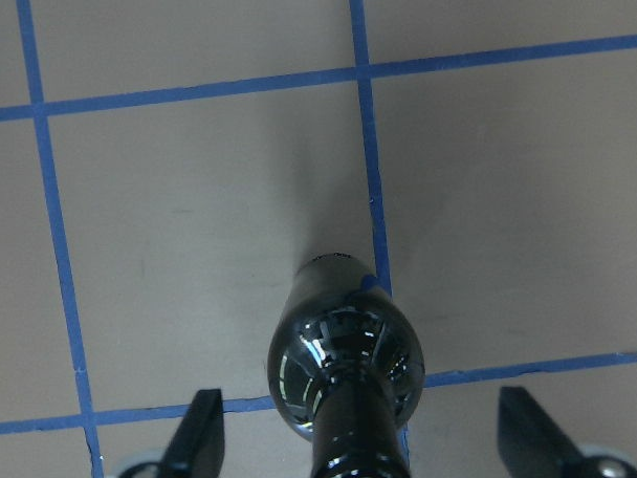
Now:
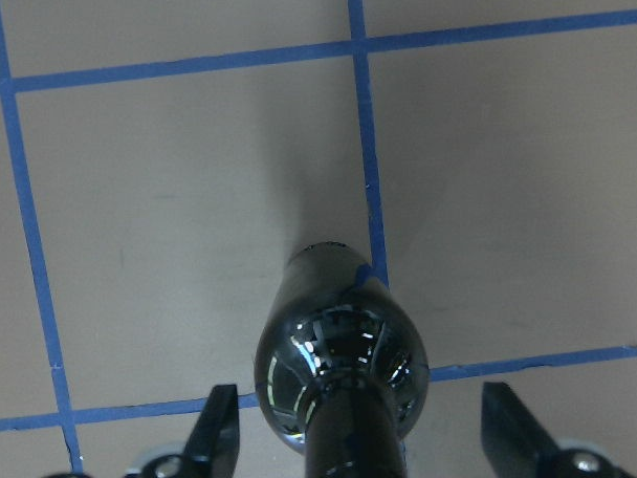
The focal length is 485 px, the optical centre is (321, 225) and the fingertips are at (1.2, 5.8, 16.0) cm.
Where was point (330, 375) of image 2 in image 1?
[334, 366]
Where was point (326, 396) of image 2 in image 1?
[331, 388]
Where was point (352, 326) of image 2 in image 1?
[355, 326]
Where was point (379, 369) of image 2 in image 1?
[379, 363]
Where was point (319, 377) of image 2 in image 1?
[324, 369]
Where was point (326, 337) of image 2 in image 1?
[331, 335]
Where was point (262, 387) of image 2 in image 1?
[275, 383]
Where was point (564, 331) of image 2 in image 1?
[559, 339]
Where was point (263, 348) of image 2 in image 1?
[275, 347]
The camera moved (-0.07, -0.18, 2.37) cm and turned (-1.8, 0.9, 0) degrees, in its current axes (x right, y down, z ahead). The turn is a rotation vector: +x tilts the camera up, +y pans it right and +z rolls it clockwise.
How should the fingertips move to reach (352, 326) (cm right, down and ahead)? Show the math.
Match in image 1: (355, 326)
Lens distortion: small
Without the rotation = (355, 326) rotated by (1.8, -0.9, 0) degrees = (347, 310)
Parallax in y = 310 - 326 = -16 px
Pixels from centre = 310 - 225 = 85 px
Depth = (focal length · move down - pixels from centre · move ahead) / parallax = (485 · (-0.18) - 85 · 2.37) / (-16) = (-87.3 - 201.45) / (-16) = -288.75 / (-16) = 18.0 cm
Right of the camera = (x - centre x) · depth / focal length = (352 - 321) · 18.0 / 485 = 1.2 cm
Down from the camera = (y - centre y) · depth / focal length = (326 - 225) · 18.0 / 485 = 3.7 cm
Offset = (right, down, depth) - fingertips = (1.2, 3.7, 18.0) - (1.2, 5.8, 16.0) = (0.0, -2.1, 2.0) cm
Between the fingers? no
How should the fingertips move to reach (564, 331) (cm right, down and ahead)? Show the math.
Match in image 1: (559, 339)
Lens distortion: small
Without the rotation = (559, 339) rotated by (1.8, -0.9, 0) degrees = (548, 322)
Parallax in x = 548 - 564 = -16 px
Pixels from centre = 548 - 321 = 227 px
Depth = (focal length · move right - pixels from centre · move ahead) / parallax = (485 · (-0.07) - 227 · 2.37) / (-16) = (-33.95 - 537.99) / (-16) = -571.94 / (-16) = 35.7 cm
Right of the camera = (x - centre x) · depth / focal length = (564 - 321) · 35.7 / 485 = 17.9 cm
Down from the camera = (y - centre y) · depth / focal length = (331 - 225) · 35.7 / 485 = 7.8 cm
Offset = (right, down, depth) - fingertips = (17.9, 7.8, 35.7) - (1.2, 5.8, 16.0) = (16.7, 2.0, 19.7) cm
Between the fingers? no
